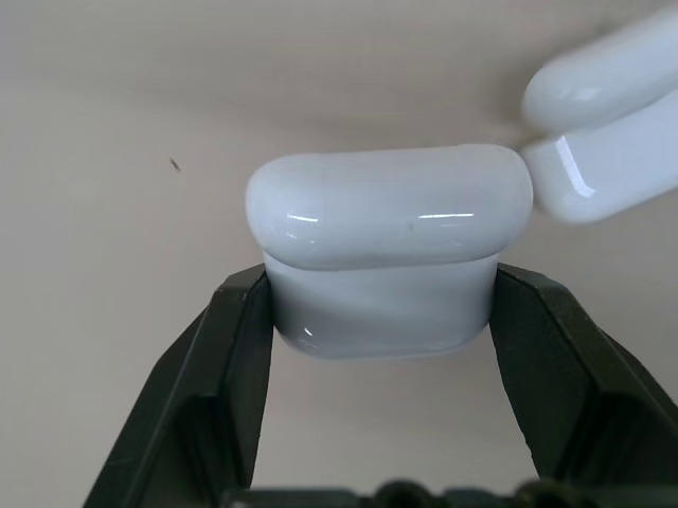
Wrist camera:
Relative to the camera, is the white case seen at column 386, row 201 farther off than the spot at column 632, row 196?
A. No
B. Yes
A. No
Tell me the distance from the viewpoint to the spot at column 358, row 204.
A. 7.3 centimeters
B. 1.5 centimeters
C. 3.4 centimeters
A. 7.3 centimeters
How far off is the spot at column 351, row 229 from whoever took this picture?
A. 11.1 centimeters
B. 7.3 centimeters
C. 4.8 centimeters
B. 7.3 centimeters
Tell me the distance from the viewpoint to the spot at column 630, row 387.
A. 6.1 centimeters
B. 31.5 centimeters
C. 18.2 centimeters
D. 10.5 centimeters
A. 6.1 centimeters
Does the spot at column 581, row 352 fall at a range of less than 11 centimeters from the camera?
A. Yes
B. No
A. Yes
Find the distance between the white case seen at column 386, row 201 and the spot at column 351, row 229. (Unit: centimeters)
0.8 centimeters.
